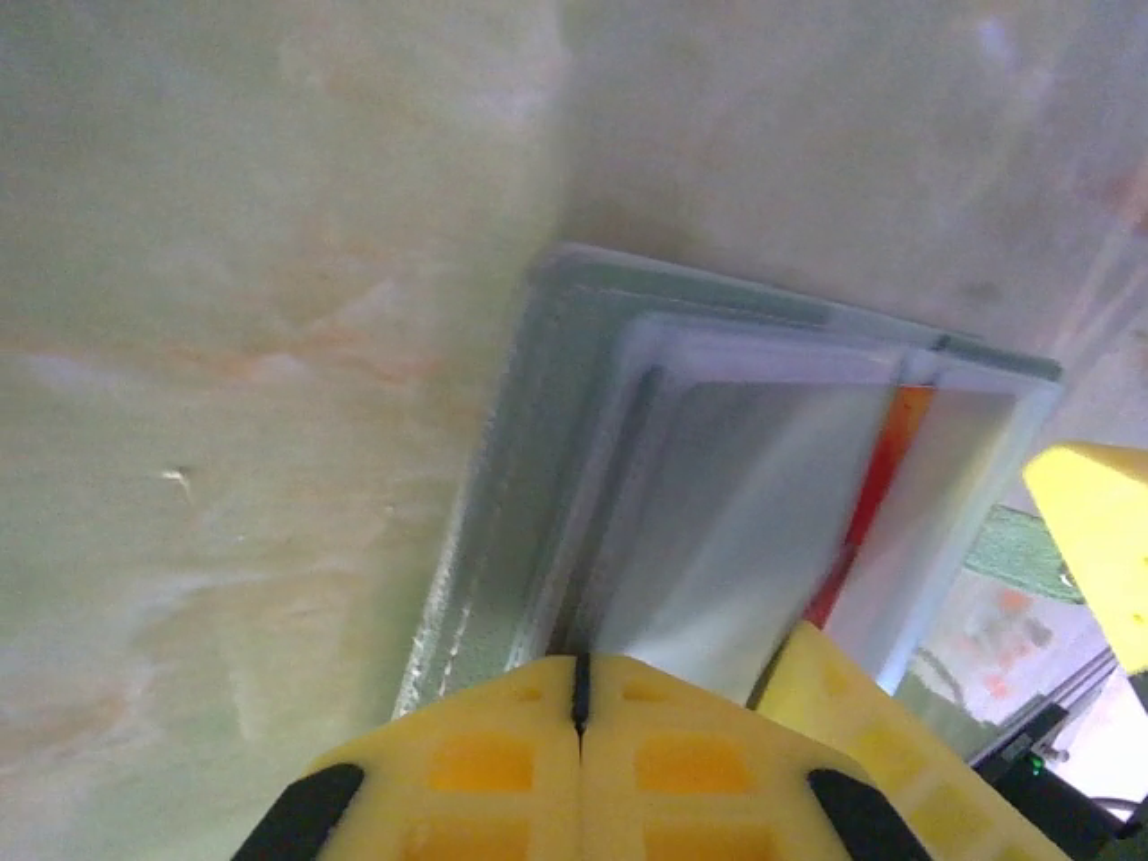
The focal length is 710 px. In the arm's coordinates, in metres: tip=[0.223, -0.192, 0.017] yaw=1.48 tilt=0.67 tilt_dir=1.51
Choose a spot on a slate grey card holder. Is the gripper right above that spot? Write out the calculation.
Slate grey card holder: pixel (512, 467)
Going straight down, the gripper lands at: (565, 634)
Gap right in the image ≈ -0.006 m
Gap up in the image ≈ 0.028 m
Image right, in the arm's axes = (cos(yaw), sin(yaw)) = (cos(1.48), sin(1.48)) = (0.091, 0.996)
Image up, in the arm's axes = (-sin(yaw), cos(yaw)) = (-0.996, 0.091)
Move = gap right × image right + gap up × image up = -0.006 × (0.091, 0.996) + 0.028 × (-0.996, 0.091) = (-0.028, -0.003) m
Goal = tip + move = (0.223, -0.192) + (-0.028, -0.003) = (0.195, -0.195) m
Distance to move = √((-0.028)² + (-0.003)²) = 0.028 m
Lined up (within 0.02 m)? 0.028 ≥ 0.02, so no
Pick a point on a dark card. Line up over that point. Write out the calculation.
Dark card: pixel (718, 521)
Going straight down, the gripper lands at: (565, 634)
Gap right in the image ≈ 0.030 m
Gap up in the image ≈ 0.007 m
Image right, in the arm's axes = (cos(yaw), sin(yaw)) = (cos(1.48), sin(1.48)) = (0.091, 0.996)
Image up, in the arm's axes = (-sin(yaw), cos(yaw)) = (-0.996, 0.091)
Move = gap right × image right + gap up × image up = 0.030 × (0.091, 0.996) + 0.007 × (-0.996, 0.091) = (-0.004, 0.031) m
Goal = tip + move = (0.223, -0.192) + (-0.004, 0.031) = (0.219, -0.161) m
Distance to move = √((-0.004)² + 0.031²) = 0.031 m
Lined up already (within 0.02 m)? 0.031 ≥ 0.02, so no
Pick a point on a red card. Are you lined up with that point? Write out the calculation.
Red card: pixel (876, 494)
Going straight down, the gripper lands at: (565, 634)
Gap right in the image ≈ 0.080 m
Gap up in the image ≈ -0.009 m, ignoring height (the point only appears above the landing spot because of the viewpoint)
Image right, in the arm's axes = (cos(yaw), sin(yaw)) = (cos(1.48), sin(1.48)) = (0.091, 0.996)
Image up, in the arm's axes = (-sin(yaw), cos(yaw)) = (-0.996, 0.091)
Move = gap right × image right + gap up × image up = 0.080 × (0.091, 0.996) + (-0.009) × (-0.996, 0.091) = (0.016, 0.079) m
Goal = tip + move = (0.223, -0.192) + (0.016, 0.079) = (0.239, -0.113) m
Distance to move = √(0.016² + 0.079²) = 0.081 m
Lined up (within 0.02 m)? 0.081 ≥ 0.02, so no
